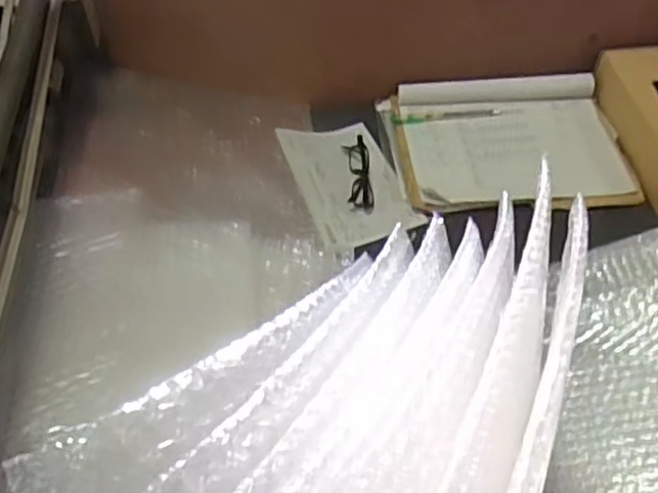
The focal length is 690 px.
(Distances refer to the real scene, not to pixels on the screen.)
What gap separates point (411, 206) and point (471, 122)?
180 millimetres

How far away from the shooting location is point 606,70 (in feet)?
3.187

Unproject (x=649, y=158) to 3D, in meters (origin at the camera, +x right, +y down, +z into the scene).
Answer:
(0.401, -0.111, 0.860)

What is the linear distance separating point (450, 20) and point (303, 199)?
1.213ft

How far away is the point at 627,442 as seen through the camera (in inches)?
23.83

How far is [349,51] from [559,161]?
13.18 inches

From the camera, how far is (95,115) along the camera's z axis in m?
0.863

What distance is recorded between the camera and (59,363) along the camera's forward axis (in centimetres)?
54.0

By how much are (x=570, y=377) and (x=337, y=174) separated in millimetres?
401

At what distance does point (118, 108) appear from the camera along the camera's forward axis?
876mm

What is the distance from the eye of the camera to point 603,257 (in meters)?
0.779

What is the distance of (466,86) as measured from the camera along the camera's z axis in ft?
3.292

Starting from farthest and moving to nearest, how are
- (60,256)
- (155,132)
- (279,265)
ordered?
1. (155,132)
2. (279,265)
3. (60,256)

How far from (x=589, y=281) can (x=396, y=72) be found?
17.60 inches

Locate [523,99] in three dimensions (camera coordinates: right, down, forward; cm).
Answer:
(28.5, -21.5, 100.7)

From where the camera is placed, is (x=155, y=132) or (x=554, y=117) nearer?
(x=155, y=132)

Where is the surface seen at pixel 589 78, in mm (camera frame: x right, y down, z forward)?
(375, -242, 987)

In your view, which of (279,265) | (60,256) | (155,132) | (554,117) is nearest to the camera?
(60,256)

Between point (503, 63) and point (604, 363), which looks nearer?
point (604, 363)

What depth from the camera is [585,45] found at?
100.5 centimetres

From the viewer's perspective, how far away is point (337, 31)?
38.67 inches

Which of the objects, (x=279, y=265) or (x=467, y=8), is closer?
(x=279, y=265)

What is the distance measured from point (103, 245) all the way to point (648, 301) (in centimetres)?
53.1
